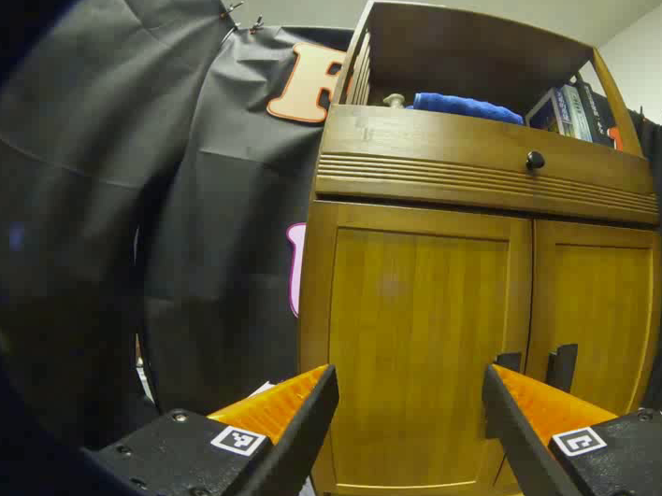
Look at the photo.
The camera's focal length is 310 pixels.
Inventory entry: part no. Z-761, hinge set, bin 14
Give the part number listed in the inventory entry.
The part number is Z-761.
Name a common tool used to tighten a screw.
A screwdriver
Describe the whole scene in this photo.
A brown wooden cabinet with two doors, a drawer and an open top shelf stands in front of black sheeting. The shelf holds a rolled blue item and some books, and large decorative letters are partly visible on the black backdrop. Two gripper fingers with orange pads and square black-and-white markers reach in from the bottom.
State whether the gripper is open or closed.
The gripper is open, with a clear gap between its two fingers.
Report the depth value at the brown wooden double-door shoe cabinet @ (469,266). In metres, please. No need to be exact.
Approx. 0.32 m.
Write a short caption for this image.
A two-finger gripper faces a wooden cabinet set against a black backdrop.
